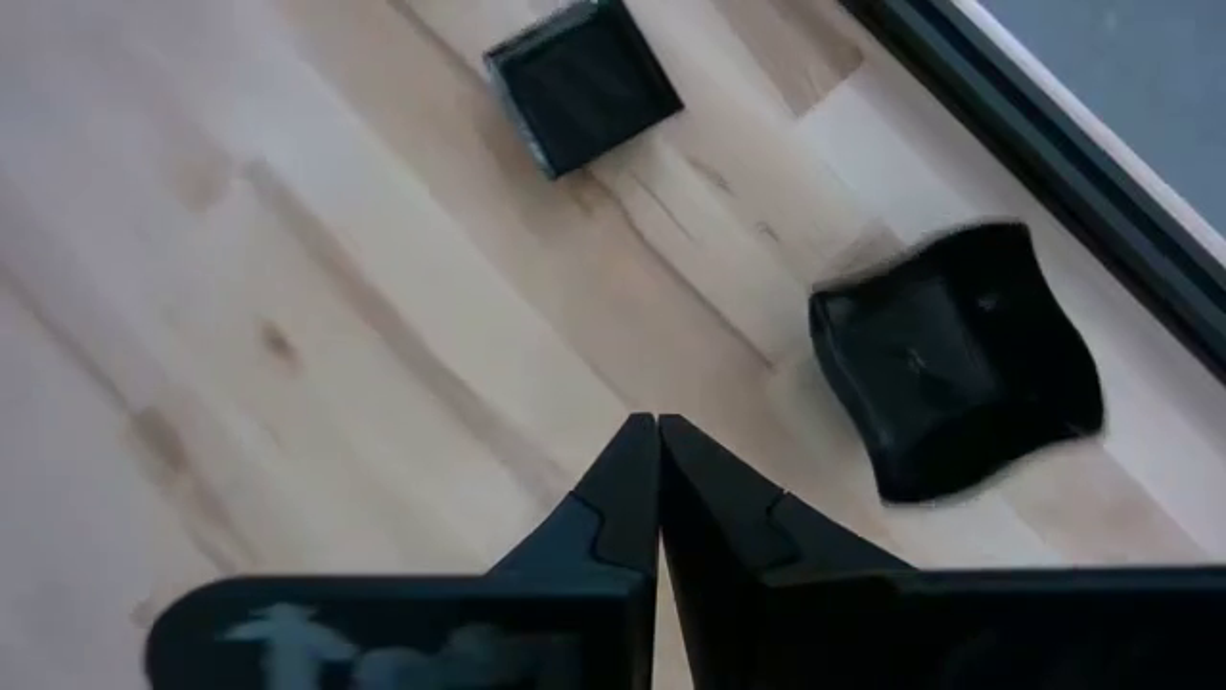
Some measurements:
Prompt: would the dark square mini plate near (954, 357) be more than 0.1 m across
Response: No.

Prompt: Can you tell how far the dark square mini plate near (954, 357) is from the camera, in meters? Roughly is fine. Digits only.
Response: 0.23

